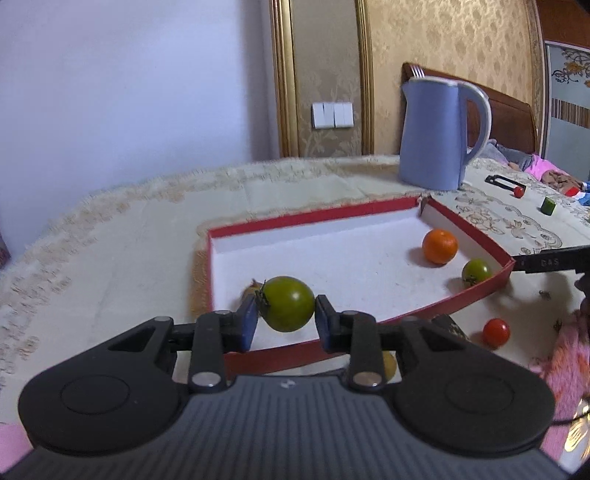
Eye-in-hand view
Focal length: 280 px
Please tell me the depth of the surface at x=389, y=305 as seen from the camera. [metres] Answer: Approximately 0.245 m.
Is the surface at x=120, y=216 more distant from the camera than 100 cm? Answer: No.
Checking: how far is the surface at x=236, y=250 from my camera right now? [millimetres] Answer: 337 mm, roughly.
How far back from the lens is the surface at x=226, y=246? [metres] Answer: I'd estimate 0.333 m.
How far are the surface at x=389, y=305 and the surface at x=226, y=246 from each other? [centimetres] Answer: Around 20.1 cm.
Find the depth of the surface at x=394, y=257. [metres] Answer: Close to 0.311 m.
